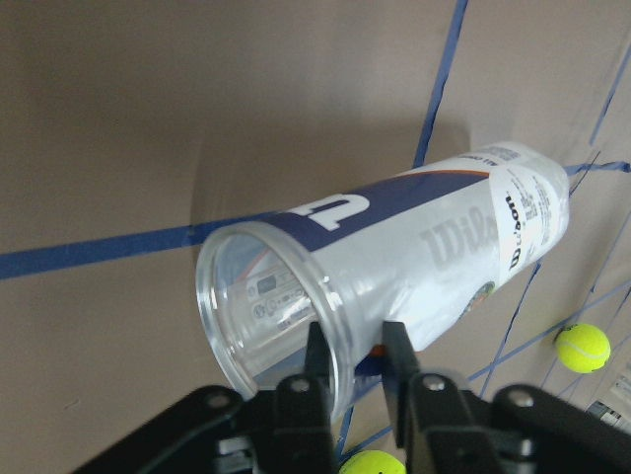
Find the distance between the spot at pixel [2, 241] and the camera. Give it in cm. Digits only.
Answer:
15.1
Would you say the spot at pixel [292, 385] lies more than 20cm from where the camera is? Answer yes or no.
Answer:
No
What's the as-the-crow-flies distance from the spot at pixel [65, 390] to the spot at pixel [2, 241]? Give it in cm. Digits only.
Answer:
7.5
how far the spot at pixel [378, 60] from the spot at pixel [351, 363]
Give it in cm. Digits only.
Answer:
14.2
Quick sanity check: the spot at pixel [378, 60] more than 13cm out from the camera? Answer yes or no.
Answer:
Yes
quick check: the spot at pixel [65, 390] or the spot at pixel [598, 149] closer to cam?
Answer:
spot at pixel [65, 390]
How far apart are the spot at pixel [88, 261] and the spot at pixel [598, 149] in real space, point to point? Give it in cm. Digits only.
Answer:
44.9
